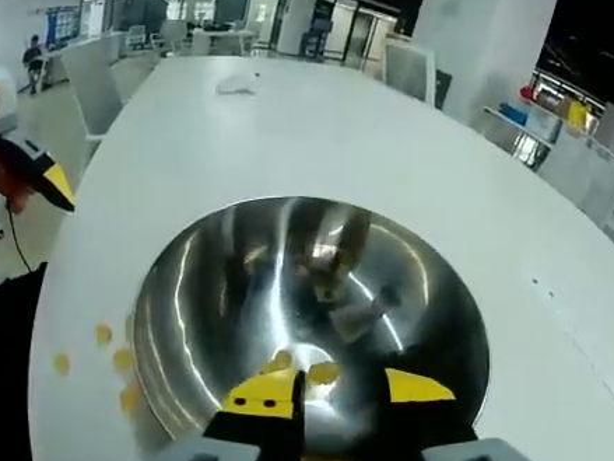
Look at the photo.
Q: Work out how far pixel (392, 67) is from pixel (470, 222).
[A] 246.9 centimeters
[B] 127.7 centimeters
[C] 477.2 centimeters
[D] 922.6 centimeters
A: B
Q: Determine whether pixel (470, 222) or pixel (323, 222) is closer to the camera.
[A] pixel (323, 222)
[B] pixel (470, 222)
A: A
Q: Tell me the distance between the camera and pixel (353, 178).
[A] 27.1 centimeters
[B] 45.2 centimeters
A: B
Q: By what amount is pixel (276, 35) deeper than pixel (449, 404)?
[A] 1889.6 centimeters
[B] 1016.7 centimeters
[C] 547.0 centimeters
A: C
Q: Is pixel (392, 67) at a shallower depth than pixel (283, 306)?
[A] No
[B] Yes
A: A
